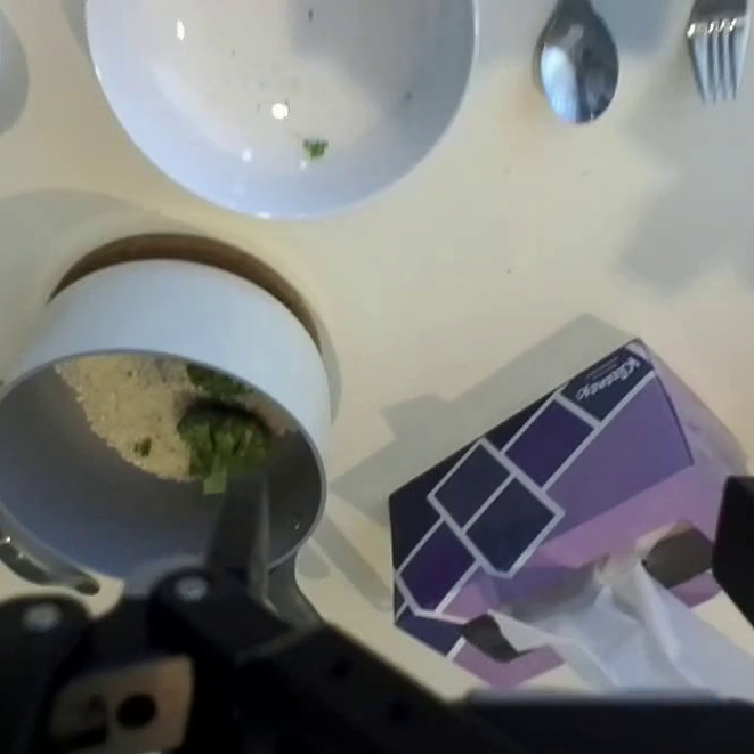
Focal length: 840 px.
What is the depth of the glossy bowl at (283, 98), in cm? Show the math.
Physical size ≈ 16.7 cm
Edges: (113, 109), (457, 109)
Apparent size = 457 - 113 = 344 px
Depth = focal length · physical size / apparent size = 840 · 16.7 / 344 = 40.8 cm
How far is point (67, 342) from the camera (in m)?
0.433
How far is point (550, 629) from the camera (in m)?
0.554
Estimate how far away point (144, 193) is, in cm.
49.4
